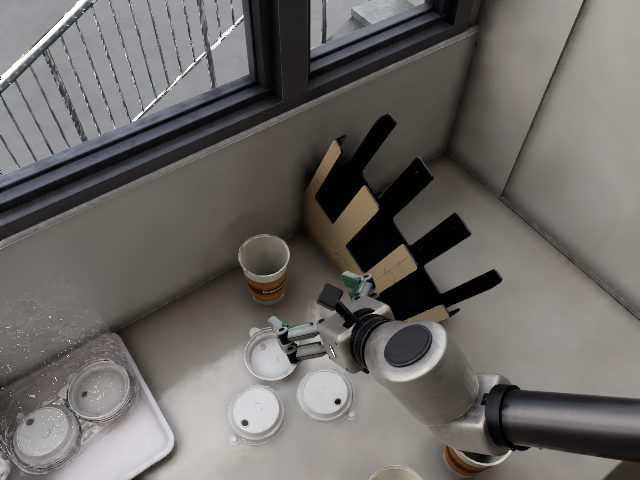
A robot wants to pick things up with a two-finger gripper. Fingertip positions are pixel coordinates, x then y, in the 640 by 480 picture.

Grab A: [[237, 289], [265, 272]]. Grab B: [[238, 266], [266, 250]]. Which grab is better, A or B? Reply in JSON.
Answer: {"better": "A", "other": "misses"}

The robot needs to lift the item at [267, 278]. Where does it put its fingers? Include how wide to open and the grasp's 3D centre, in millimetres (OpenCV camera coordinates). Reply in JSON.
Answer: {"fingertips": [[242, 282], [290, 275]], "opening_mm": 83, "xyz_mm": [-91, 66, 957]}

